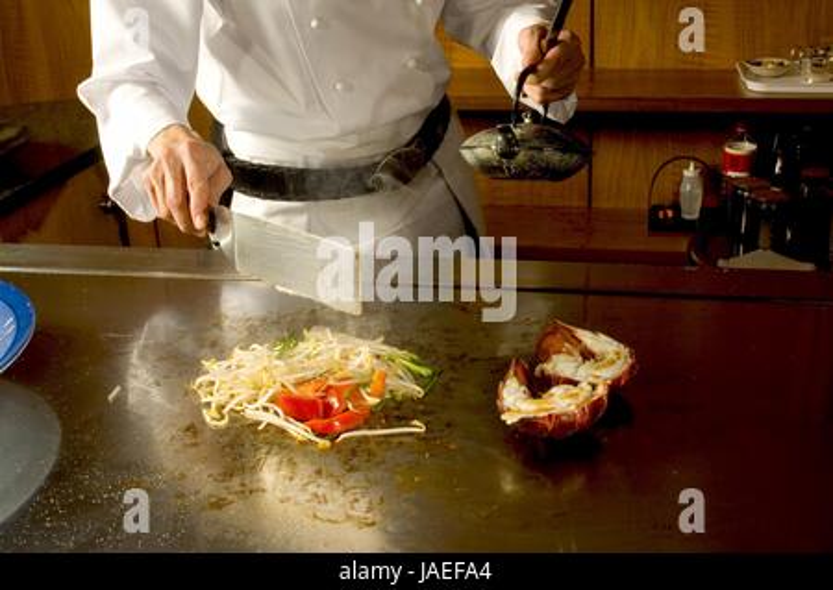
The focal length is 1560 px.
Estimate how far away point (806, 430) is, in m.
1.51
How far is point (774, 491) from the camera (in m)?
1.44
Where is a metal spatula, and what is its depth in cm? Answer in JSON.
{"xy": [289, 258], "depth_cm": 168.1}
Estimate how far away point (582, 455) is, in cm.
149.7
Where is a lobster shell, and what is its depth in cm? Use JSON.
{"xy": [548, 380], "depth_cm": 157.6}
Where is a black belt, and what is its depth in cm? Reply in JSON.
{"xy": [343, 176], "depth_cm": 205.8}
